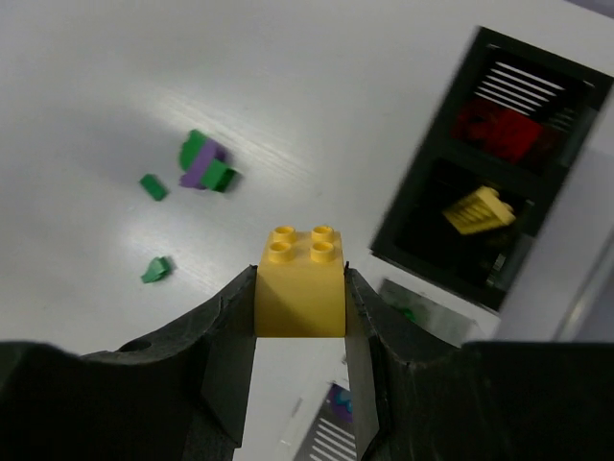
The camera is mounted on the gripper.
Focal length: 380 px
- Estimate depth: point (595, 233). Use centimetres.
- Its depth is about 38.5cm.
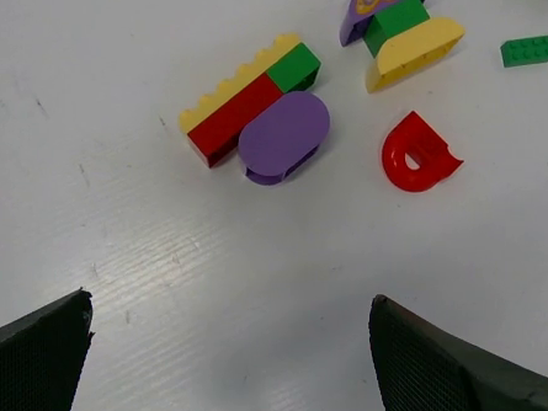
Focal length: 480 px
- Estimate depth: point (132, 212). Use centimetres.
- Its depth is about 32.4cm.
